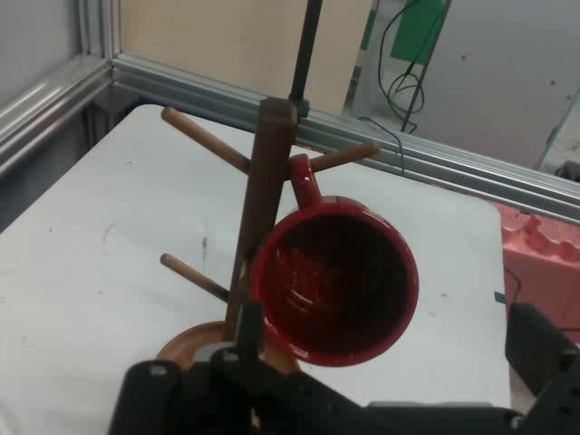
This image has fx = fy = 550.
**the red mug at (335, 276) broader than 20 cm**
No.

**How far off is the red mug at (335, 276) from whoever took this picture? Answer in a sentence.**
Seen from the camera, the red mug at (335, 276) lies at a depth of 15.8 in.

